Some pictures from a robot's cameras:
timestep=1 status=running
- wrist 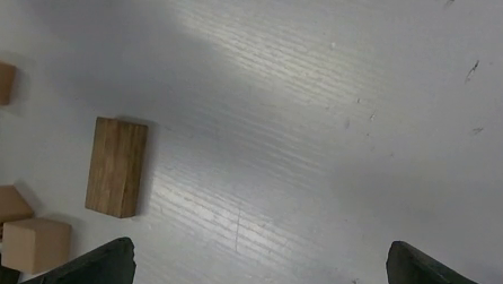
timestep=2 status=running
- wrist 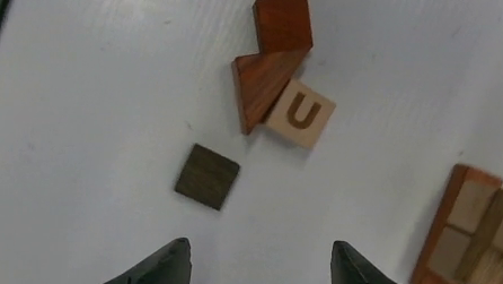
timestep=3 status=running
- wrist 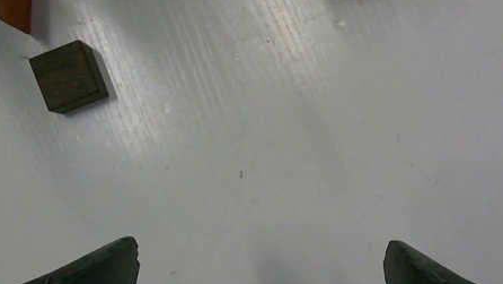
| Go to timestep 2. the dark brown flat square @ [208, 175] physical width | 3 cm. |
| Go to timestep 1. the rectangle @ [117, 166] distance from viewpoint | 27 cm. |
